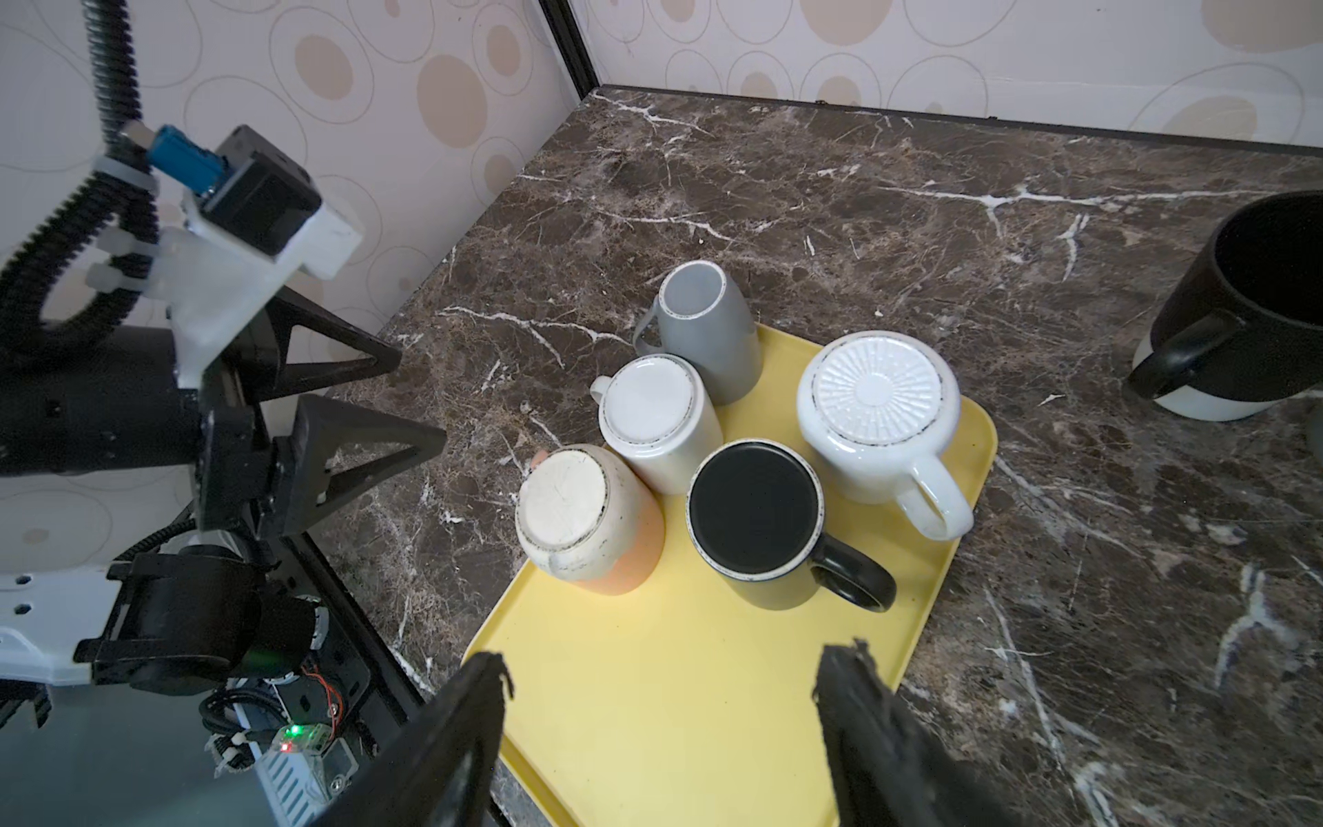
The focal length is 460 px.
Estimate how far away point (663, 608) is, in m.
0.350
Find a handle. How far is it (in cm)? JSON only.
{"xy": [847, 573], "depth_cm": 24.9}
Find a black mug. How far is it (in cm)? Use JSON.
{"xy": [755, 506], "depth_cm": 26.6}
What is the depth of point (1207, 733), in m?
0.240
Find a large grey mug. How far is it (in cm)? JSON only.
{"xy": [700, 311], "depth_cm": 34.1}
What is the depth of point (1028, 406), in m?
0.337
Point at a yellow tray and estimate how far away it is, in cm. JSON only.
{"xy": [659, 713], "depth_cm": 31.9}
